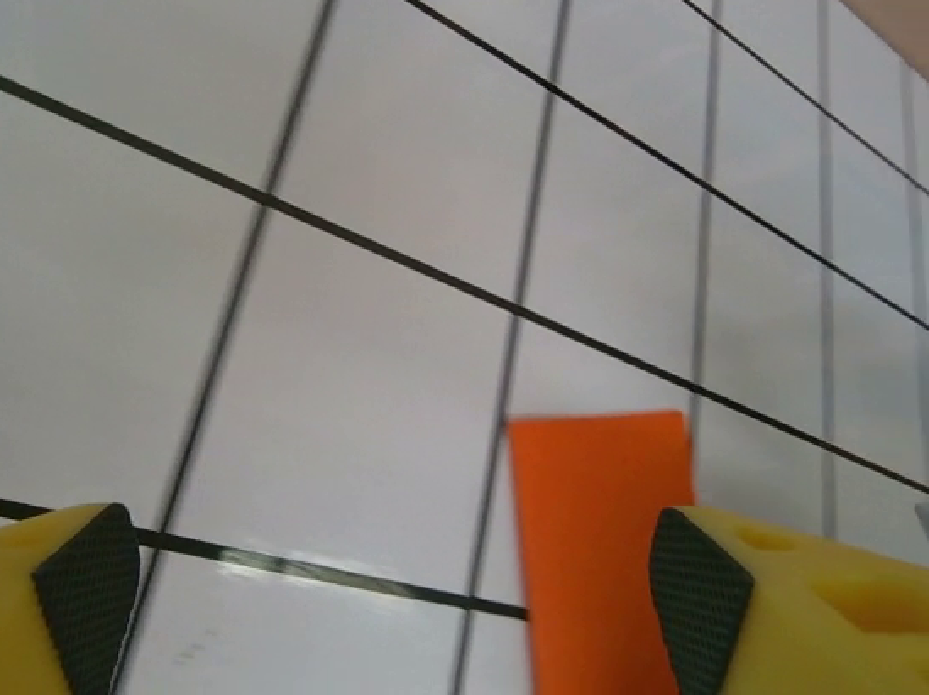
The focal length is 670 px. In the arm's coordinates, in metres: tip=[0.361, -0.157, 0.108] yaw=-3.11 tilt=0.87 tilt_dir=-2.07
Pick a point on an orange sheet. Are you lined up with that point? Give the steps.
Orange sheet: pixel (596, 476)
Going straight down, the gripper lands at: (199, 505)
Offset right in the picture ≈ 0.145 m
Offset up in the picture ≈ 0.006 m
Picture right, in the arm's axes = (cos(yaw), sin(yaw)) = (cos(-3.11), sin(-3.11)) = (-1.000, -0.032)
Picture up, in the arm's axes = (-sin(yaw), cos(yaw)) = (0.032, -1.000)
Move = offset right * picture right + offset up * picture up = 0.145 * (-1.000, -0.032) + 0.006 * (0.032, -1.000) = (-0.145, -0.011) m
Target = tip + move = (0.361, -0.157) + (-0.145, -0.011) = (0.216, -0.168) m
Distance to move = sqrt((-0.145)^2 + (-0.011)^2) = 0.145 m
Lined up (within 0.02 m)? 0.145 >= 0.02, so no
